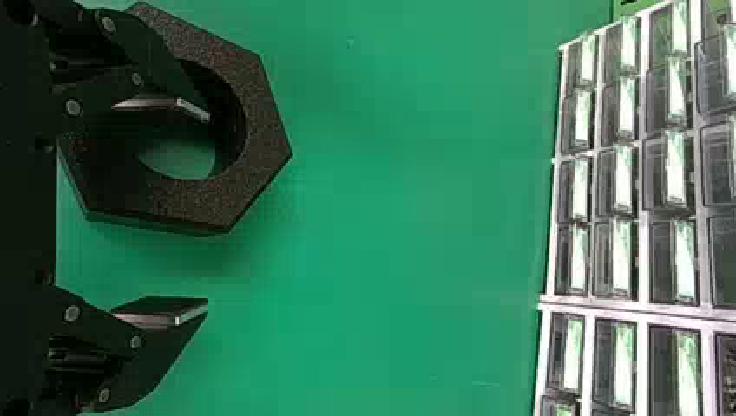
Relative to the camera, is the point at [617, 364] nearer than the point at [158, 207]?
No.
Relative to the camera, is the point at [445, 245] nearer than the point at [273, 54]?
No.
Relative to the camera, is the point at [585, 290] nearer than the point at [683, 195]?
No.
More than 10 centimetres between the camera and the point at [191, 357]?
Yes.
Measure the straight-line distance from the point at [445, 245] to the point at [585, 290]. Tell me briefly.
15.8 centimetres
